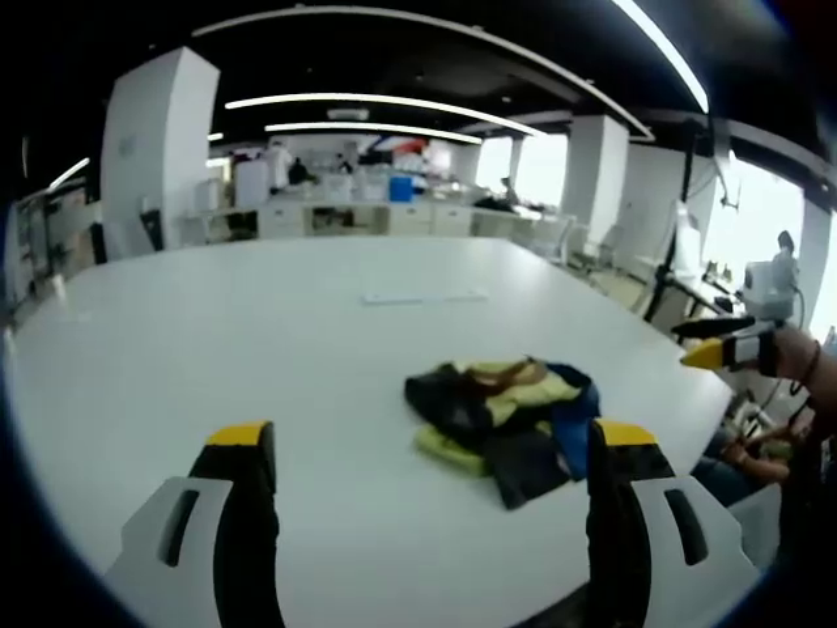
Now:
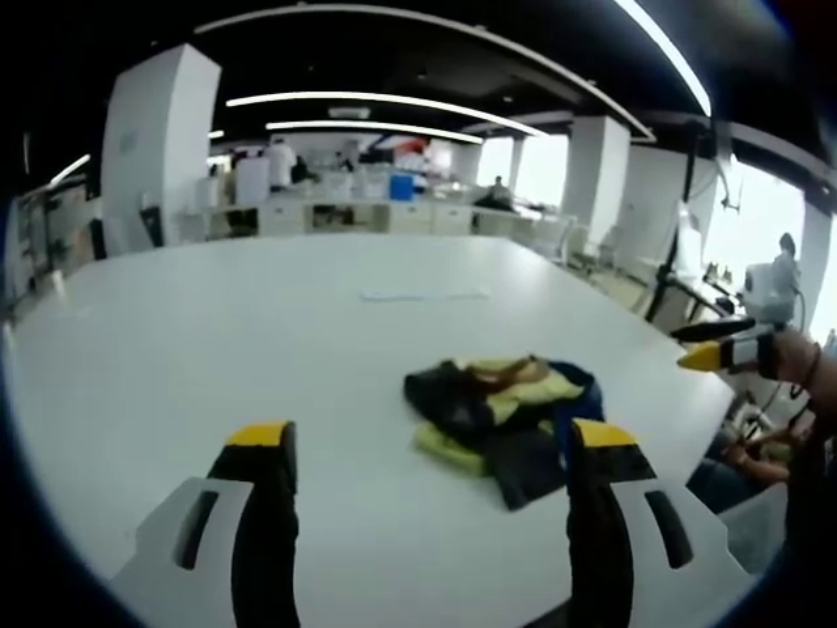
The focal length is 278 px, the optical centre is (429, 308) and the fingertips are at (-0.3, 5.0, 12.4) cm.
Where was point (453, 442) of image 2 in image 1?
[452, 443]
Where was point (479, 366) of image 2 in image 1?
[478, 369]
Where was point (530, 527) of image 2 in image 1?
[529, 527]
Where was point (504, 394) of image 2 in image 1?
[502, 396]
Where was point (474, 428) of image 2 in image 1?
[473, 430]
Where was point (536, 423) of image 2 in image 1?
[534, 424]
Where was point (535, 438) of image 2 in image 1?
[533, 439]
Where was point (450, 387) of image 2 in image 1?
[449, 390]
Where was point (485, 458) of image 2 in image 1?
[485, 459]
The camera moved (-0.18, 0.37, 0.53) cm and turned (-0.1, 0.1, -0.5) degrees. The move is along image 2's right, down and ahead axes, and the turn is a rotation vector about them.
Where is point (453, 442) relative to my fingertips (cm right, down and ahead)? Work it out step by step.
In image 1: (452, 443)
Lens distortion: small
Corrected for the turn = (452, 443) rotated by (0.1, -0.1, 0.5) degrees = (450, 443)
Disparity in x = 450 − 453 = -3 px, too small to triangulate
Estimated depth ≈ 26.3 cm
Right of the camera ≈ 2.5 cm
Down from the camera ≈ 13.9 cm
Offset = (right, down, depth) − fingertips = (2.5, 13.9, 26.3) − (-0.3, 5.0, 12.4) = (2.8, 8.9, 13.9) cm
Would closing now pinch that exact spot? no
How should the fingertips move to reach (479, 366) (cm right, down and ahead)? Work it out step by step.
In image 1: (478, 369)
Lens distortion: small
Corrected for the turn = (478, 369) rotated by (0.1, -0.1, 0.5) degrees = (477, 369)
Disparity in y = 369 − 366 = 3 px, too small to triangulate
Estimated depth ≈ 36.2 cm
Right of the camera ≈ 6.7 cm
Down from the camera ≈ 7.8 cm
Offset = (right, down, depth) − fingertips = (6.7, 7.8, 36.2) − (-0.3, 5.0, 12.4) = (7.0, 2.8, 23.8) cm
Would closing now pinch that exact spot? no
